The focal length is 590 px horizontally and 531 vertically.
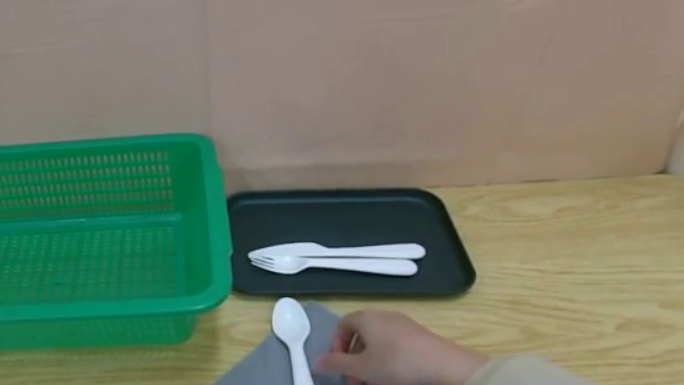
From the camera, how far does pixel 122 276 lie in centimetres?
58.3

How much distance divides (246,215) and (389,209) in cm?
15.5

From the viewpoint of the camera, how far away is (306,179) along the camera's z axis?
0.705m

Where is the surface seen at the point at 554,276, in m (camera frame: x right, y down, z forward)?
(0.194, 0.091, 0.660)

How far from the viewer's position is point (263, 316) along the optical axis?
1.845ft

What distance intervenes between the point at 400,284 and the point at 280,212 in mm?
151

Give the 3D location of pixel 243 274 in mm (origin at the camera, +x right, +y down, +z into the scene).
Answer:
(-94, 91, 598)

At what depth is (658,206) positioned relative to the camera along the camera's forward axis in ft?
2.555

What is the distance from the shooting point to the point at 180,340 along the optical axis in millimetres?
512

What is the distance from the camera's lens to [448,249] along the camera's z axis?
658 mm

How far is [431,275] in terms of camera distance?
63.1 centimetres

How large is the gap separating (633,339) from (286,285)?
0.290m

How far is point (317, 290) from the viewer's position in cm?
59.4

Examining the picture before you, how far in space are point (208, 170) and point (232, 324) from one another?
16.5 centimetres

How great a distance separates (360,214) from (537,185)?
0.220m

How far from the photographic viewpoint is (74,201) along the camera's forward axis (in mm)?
633

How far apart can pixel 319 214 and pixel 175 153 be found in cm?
17.6

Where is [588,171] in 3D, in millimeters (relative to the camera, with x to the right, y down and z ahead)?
(264, -24, 800)
